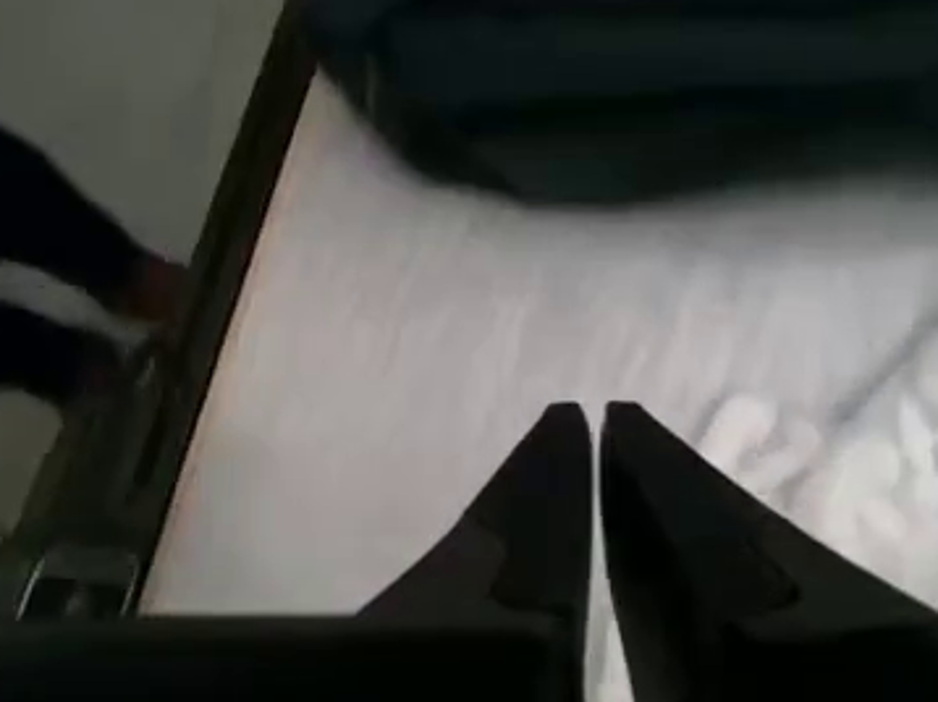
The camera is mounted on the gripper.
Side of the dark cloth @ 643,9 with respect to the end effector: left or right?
right

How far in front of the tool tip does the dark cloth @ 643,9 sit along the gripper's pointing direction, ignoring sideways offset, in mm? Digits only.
174

